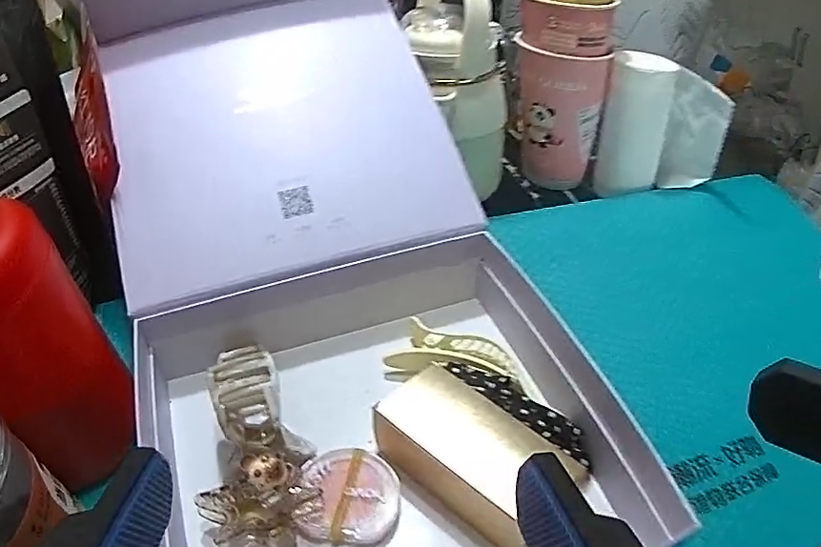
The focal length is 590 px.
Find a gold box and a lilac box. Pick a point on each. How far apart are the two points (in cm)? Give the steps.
Gold box: at (443, 434), depth ≈ 26.9 cm
Lilac box: at (295, 206), depth ≈ 34.8 cm
Offset across the image ≈ 14.2 cm
Depth offset = 34.8 - 26.9 = 7.9 cm
Total distance = √(offset across the image² + depth offset²) = √(14.2² + 7.9²) = 16.2 cm
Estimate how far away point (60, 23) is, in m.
0.510
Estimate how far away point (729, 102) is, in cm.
37.6
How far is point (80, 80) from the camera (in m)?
0.386
